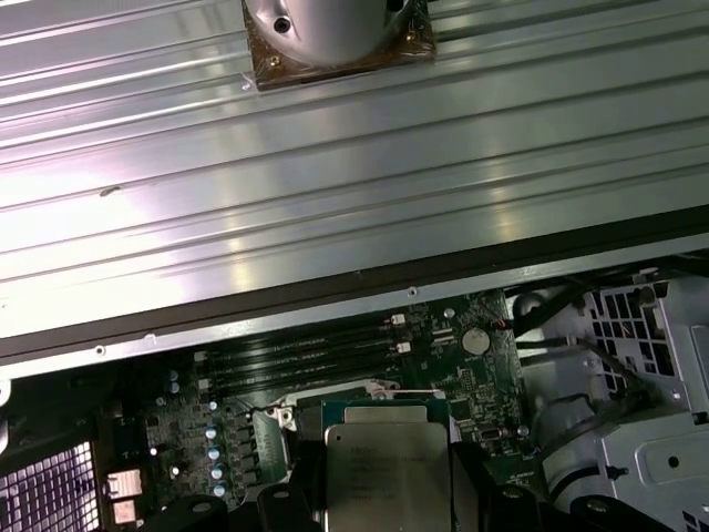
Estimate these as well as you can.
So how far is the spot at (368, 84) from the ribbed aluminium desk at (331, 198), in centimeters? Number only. 10.6
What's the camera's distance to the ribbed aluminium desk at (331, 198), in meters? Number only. 0.375
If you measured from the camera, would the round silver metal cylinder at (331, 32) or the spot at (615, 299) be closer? spot at (615, 299)
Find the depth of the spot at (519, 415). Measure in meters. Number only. 0.323
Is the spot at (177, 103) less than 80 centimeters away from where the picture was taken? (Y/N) Y.
